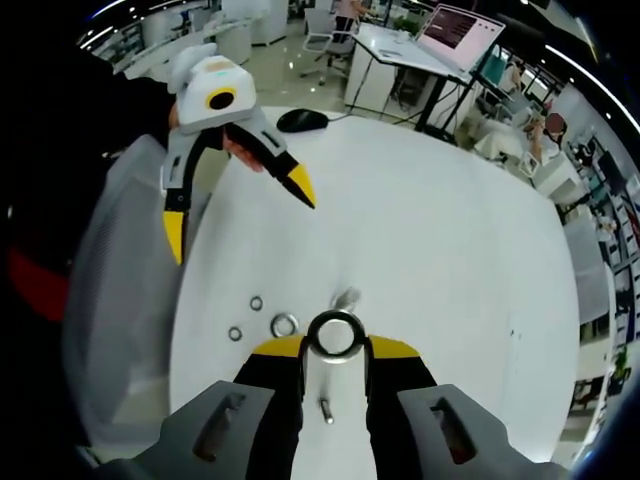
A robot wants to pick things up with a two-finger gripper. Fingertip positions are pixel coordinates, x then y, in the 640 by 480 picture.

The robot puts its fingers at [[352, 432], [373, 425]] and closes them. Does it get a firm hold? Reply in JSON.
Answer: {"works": false, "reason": "misses"}

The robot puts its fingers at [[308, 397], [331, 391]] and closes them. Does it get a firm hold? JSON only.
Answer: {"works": false, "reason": "misses"}

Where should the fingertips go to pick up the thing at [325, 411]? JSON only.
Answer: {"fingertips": [[313, 416], [338, 406]]}

